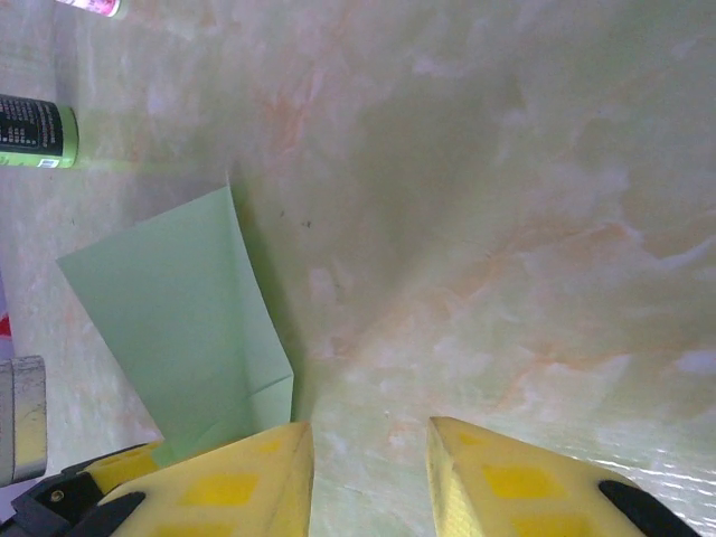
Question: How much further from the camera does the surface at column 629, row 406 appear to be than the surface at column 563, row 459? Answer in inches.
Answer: 1.5 inches

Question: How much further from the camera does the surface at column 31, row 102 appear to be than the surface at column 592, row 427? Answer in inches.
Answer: 7.9 inches

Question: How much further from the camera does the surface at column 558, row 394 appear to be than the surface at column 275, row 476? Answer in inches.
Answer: 2.1 inches

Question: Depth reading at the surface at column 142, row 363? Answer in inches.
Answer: 7.3 inches

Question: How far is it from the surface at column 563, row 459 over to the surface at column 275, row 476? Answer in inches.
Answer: 1.8 inches

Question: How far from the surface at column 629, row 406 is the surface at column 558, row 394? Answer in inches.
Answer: 0.7 inches

